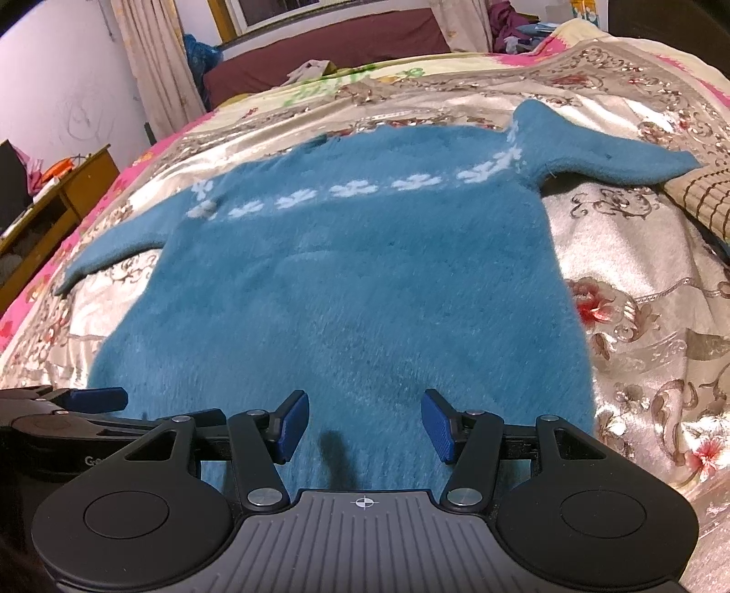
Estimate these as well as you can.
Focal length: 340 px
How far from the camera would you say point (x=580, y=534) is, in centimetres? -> 4.1 centimetres.
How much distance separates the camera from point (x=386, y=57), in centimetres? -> 151.1 centimetres.
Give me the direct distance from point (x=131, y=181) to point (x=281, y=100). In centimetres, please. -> 55.0 centimetres.
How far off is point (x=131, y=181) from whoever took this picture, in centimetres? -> 76.6 centimetres.
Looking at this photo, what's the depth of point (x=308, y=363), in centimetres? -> 21.3 centimetres.
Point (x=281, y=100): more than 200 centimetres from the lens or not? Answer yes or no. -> No.
